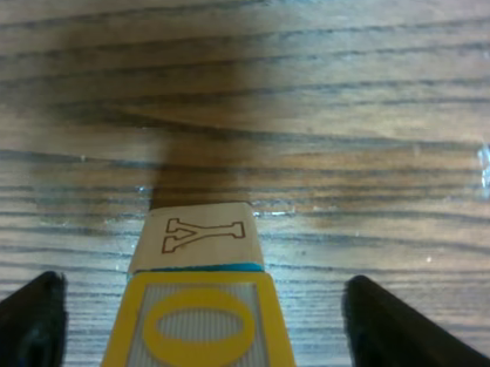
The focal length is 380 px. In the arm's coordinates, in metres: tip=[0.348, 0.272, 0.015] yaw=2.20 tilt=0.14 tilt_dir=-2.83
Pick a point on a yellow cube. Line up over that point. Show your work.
Yellow cube: at (199, 318)
Spot straight below the gripper: (212, 249)
Error right in the image ≈ -0.003 m
Error up in the image ≈ 0.012 m (measured parallel to the ground, though from here the point appears below the landing spot)
Image right, in the arm's axes = (cos(yaw), sin(yaw)) = (cos(2.20), sin(2.20)) = (-0.589, 0.808)
Image up, in the arm's axes = (-sin(yaw), cos(yaw)) = (-0.808, -0.589)
Move = error right * image right + error up * image up = -0.003 * (-0.589, 0.808) + 0.012 * (-0.808, -0.589) = (-0.008, -0.009) m
Goal = tip + move = (0.348, 0.272) + (-0.008, -0.009) = (0.340, 0.263) m
Distance to move = sqrt((-0.008)^2 + (-0.009)^2) = 0.012 m
Lined up to begin with (within 0.02 m)? 0.012 < 0.02, so yes
